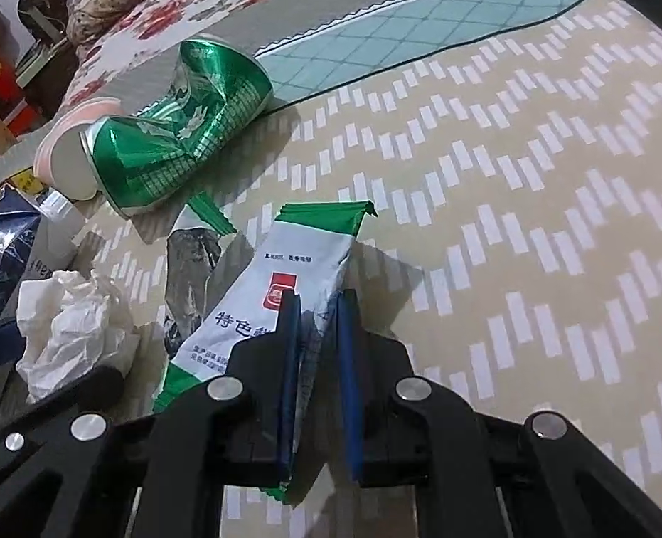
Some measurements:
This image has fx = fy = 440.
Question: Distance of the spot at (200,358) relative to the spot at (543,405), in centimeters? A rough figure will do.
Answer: 11 cm.

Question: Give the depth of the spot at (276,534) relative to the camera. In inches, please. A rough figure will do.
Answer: 4 in.

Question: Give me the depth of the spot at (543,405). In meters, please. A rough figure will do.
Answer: 0.10 m.

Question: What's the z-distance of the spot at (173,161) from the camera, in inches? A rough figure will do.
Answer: 7 in.

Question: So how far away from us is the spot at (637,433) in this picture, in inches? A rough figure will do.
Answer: 3 in.

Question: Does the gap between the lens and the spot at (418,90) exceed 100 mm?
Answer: Yes.

